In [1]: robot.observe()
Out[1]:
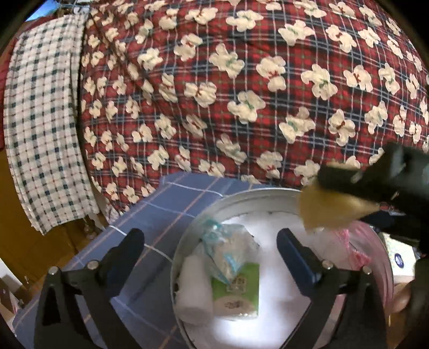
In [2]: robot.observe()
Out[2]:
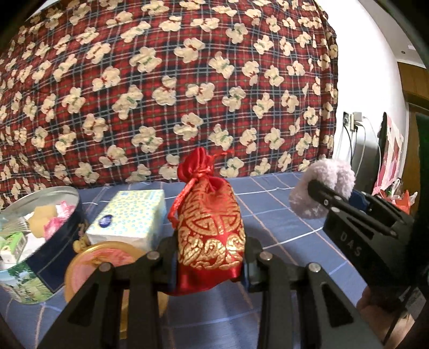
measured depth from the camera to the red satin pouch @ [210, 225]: 83 mm
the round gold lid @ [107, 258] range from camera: 133 mm
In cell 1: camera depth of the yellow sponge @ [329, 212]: 94 mm
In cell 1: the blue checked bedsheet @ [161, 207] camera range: 316 mm
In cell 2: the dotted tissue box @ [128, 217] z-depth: 203 mm
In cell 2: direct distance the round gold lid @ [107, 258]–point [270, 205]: 325 mm
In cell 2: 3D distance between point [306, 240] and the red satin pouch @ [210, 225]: 242 mm
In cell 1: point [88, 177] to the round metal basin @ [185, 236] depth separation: 424 mm
